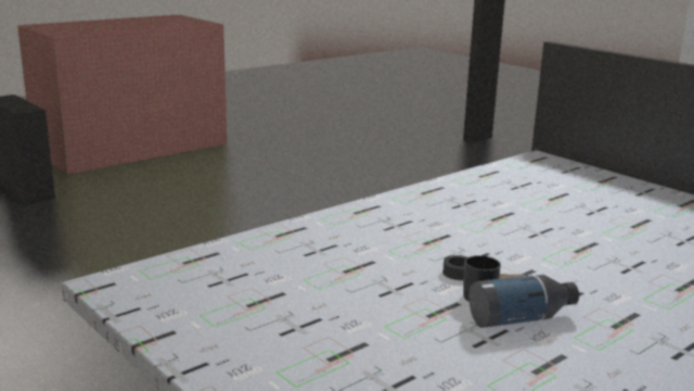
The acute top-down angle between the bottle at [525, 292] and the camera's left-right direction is 17 deg.
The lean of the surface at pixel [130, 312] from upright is 90 deg.
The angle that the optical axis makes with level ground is 20 deg.
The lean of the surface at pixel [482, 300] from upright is 1 deg.
